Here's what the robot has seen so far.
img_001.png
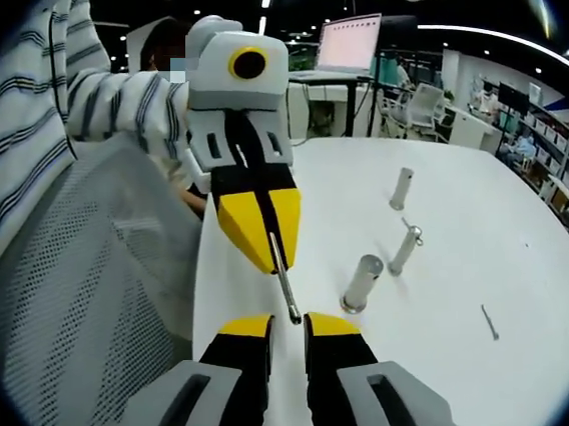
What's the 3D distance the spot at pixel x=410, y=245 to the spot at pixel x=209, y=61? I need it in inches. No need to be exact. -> Around 9 inches.
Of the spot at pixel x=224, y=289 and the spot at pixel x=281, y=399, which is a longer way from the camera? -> The spot at pixel x=224, y=289 is the more distant one.
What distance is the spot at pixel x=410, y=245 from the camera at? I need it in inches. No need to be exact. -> About 7 inches.
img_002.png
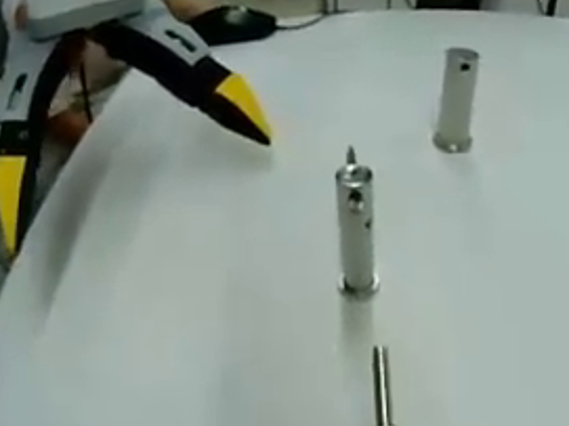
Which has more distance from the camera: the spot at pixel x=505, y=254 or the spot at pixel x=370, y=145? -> Probably the spot at pixel x=370, y=145.
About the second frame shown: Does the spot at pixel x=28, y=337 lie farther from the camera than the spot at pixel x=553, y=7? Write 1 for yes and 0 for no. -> 0
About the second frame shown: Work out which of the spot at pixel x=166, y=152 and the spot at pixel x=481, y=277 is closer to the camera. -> Going with the spot at pixel x=481, y=277.
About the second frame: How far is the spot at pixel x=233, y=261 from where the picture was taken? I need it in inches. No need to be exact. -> 9 inches, roughly.
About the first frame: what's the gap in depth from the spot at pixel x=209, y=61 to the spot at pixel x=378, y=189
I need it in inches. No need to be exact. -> Around 9 inches, I think.
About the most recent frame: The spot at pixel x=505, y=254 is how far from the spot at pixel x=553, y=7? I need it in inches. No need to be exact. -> Best guess: 73 inches.
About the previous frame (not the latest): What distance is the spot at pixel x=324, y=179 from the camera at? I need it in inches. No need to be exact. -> 14 inches, roughly.
